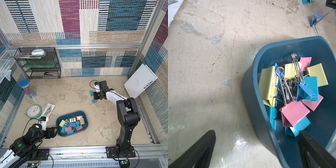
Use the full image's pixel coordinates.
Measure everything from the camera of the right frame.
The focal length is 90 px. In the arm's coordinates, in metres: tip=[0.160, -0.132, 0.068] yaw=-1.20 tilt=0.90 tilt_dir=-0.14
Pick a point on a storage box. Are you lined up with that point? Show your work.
Storage box: at (334, 93)
Going straight down, the gripper lands at: (240, 127)
Gap right in the image: about 0.206 m
Gap up in the image: about 0.059 m
Image right, in the arm's axes = (cos(yaw), sin(yaw)) = (cos(-1.20), sin(-1.20)) = (0.362, -0.932)
Image up, in the arm's axes = (-sin(yaw), cos(yaw)) = (0.932, 0.362)
Move = gap right * image right + gap up * image up = 0.206 * (0.362, -0.932) + 0.059 * (0.932, 0.362) = (0.130, -0.171) m
New position = tip + move = (0.160, -0.132) + (0.130, -0.171) = (0.290, -0.303) m
Length of the move = sqrt(0.130^2 + (-0.171)^2) = 0.215 m
Lined up (within 0.02 m)? 0.215 >= 0.02, so no
